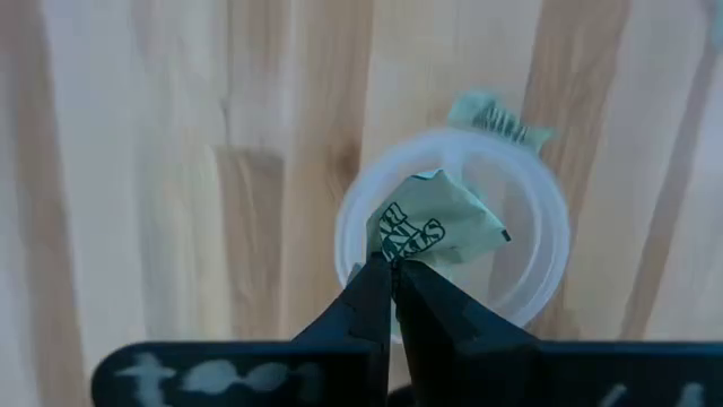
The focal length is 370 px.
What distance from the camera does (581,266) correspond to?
226 millimetres

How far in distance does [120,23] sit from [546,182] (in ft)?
0.831

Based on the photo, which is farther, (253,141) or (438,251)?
(253,141)

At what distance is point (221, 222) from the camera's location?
0.725 feet

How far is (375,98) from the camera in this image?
0.204 metres

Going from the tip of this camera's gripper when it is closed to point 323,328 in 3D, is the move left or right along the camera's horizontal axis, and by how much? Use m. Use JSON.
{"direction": "left", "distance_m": 0.017}

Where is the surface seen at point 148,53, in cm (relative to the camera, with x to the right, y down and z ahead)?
(-11.8, -8.4, 19.8)

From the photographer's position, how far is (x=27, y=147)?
0.211 meters

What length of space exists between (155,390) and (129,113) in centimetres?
21.7

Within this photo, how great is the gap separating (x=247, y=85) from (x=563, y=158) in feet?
0.604

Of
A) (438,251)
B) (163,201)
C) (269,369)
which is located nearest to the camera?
(269,369)

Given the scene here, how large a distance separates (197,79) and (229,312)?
0.143 meters

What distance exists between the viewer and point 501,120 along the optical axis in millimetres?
202

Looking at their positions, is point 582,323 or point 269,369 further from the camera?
point 582,323

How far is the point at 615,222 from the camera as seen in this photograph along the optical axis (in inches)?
8.64

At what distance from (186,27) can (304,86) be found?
0.070 metres

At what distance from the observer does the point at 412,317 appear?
8.4 centimetres

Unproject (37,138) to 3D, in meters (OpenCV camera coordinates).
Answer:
(-0.189, -0.040, 0.209)

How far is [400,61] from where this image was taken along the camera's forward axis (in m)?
0.199

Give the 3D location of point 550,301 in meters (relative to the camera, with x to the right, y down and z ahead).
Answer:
(0.119, 0.060, 0.232)

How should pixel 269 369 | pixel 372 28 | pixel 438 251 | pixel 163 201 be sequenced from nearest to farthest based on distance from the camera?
pixel 269 369
pixel 438 251
pixel 372 28
pixel 163 201

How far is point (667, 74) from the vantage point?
0.653 feet

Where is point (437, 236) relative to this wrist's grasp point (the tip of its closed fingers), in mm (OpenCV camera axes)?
(12, -10, 2)

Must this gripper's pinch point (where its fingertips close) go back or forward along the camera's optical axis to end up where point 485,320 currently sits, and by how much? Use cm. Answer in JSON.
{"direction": "back", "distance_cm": 4.3}

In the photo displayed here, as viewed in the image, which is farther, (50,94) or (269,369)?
(50,94)

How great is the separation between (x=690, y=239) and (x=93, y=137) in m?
0.362

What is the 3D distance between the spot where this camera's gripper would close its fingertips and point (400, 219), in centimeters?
1.6
